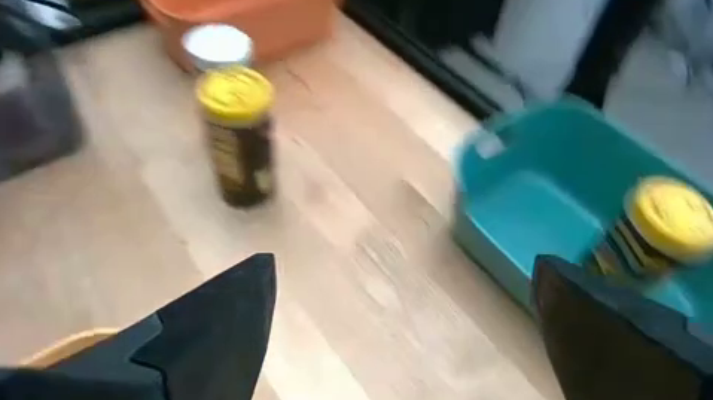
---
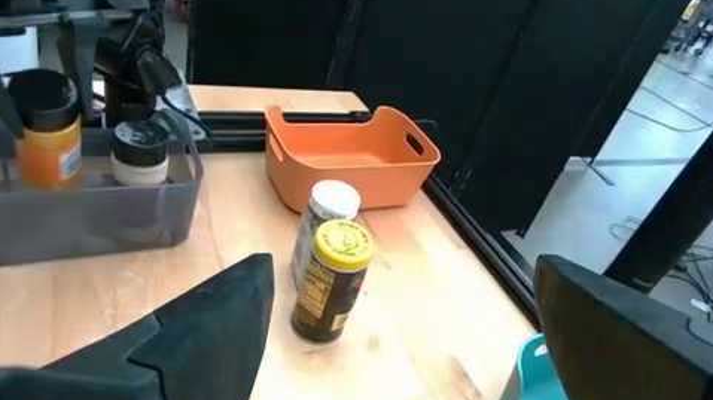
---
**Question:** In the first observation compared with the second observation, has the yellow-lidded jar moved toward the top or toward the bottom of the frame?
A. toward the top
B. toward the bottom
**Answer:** A. toward the top

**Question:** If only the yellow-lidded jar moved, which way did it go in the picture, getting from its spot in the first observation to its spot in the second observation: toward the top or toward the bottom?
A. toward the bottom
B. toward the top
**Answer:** A. toward the bottom

